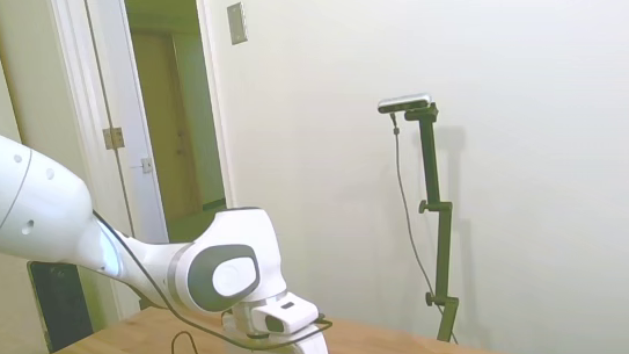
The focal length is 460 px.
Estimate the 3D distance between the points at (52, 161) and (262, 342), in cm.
38.6
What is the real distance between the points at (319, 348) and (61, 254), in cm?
34.7
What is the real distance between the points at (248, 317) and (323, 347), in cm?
11.2
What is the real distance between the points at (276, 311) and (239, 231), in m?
0.12
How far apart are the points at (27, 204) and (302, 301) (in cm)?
38.2
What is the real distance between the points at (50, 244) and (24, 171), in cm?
7.4
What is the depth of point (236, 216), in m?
0.63
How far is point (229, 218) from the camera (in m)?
0.63
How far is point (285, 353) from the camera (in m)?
0.65
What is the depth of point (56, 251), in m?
0.47
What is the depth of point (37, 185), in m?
0.43
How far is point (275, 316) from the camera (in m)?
0.62
